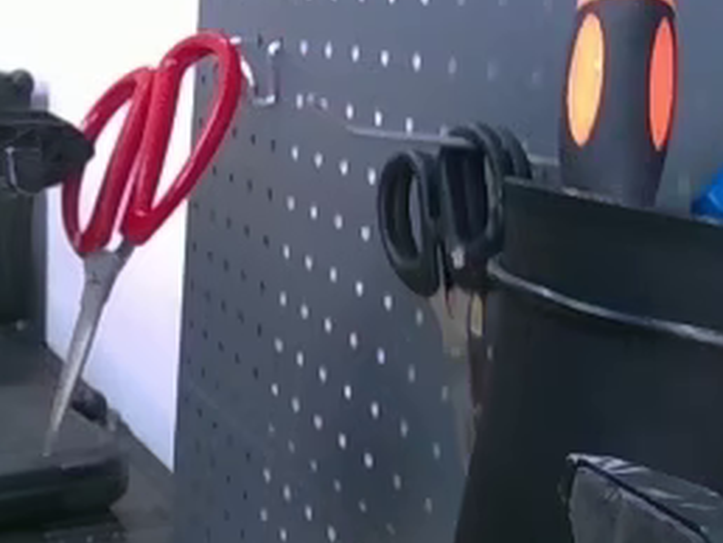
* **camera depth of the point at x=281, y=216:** 0.567 meters
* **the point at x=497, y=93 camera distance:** 0.417 meters
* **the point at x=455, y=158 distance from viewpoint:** 0.383 meters
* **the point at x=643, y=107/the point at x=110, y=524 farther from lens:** the point at x=110, y=524
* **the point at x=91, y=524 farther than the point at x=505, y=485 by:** 0.736 meters
